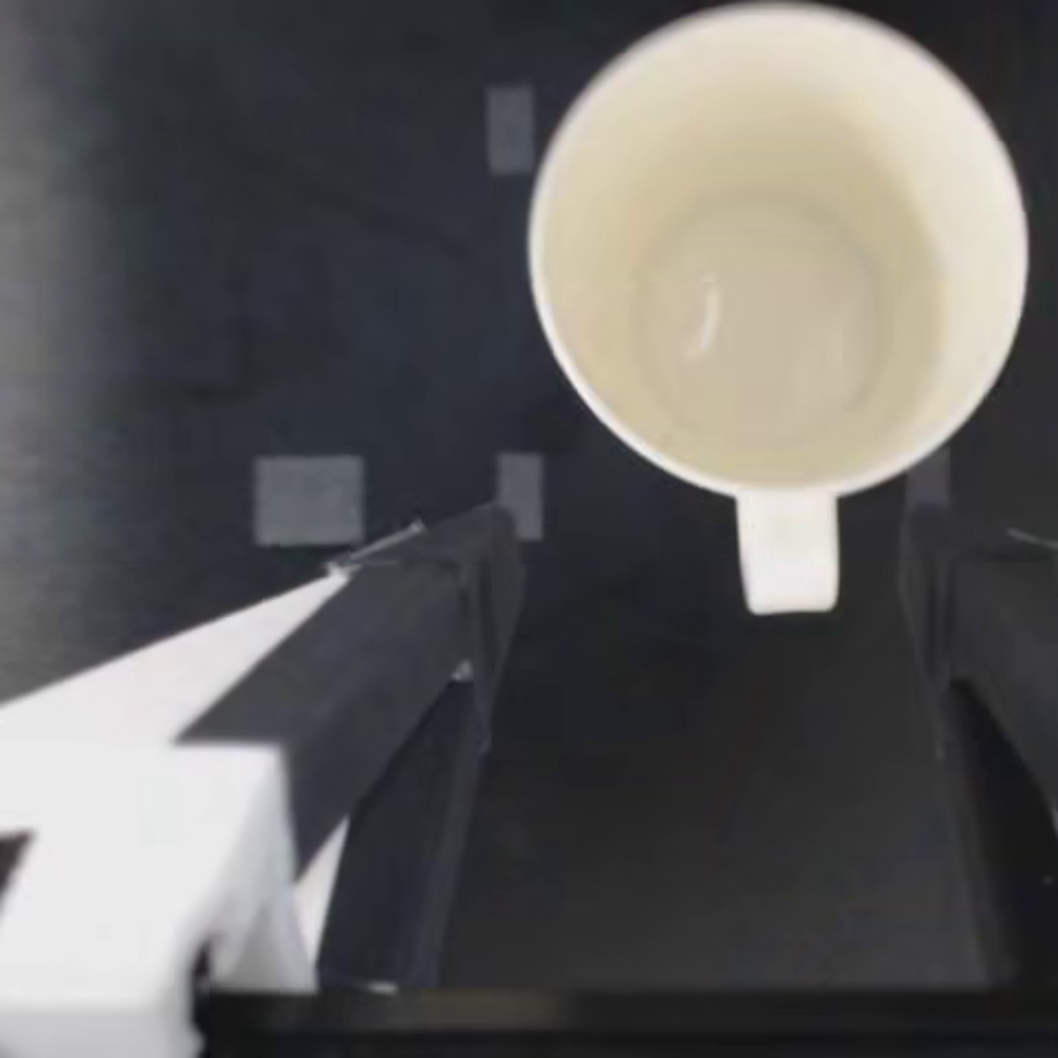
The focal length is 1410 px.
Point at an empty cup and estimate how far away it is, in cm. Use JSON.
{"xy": [781, 245], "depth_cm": 30.7}
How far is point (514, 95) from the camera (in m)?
0.310
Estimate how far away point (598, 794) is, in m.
0.309
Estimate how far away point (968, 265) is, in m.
0.258
